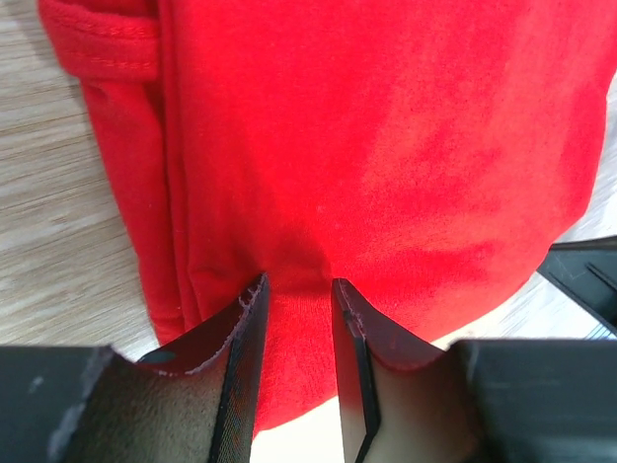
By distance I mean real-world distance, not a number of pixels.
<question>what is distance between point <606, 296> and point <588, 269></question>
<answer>About 2.4 cm.</answer>
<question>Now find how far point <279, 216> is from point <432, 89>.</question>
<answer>Best guess: 7.9 cm.</answer>
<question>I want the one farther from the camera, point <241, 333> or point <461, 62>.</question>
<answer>Point <461, 62> lies farther out.</answer>
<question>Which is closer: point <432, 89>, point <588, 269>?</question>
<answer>Point <432, 89> is nearer.</answer>
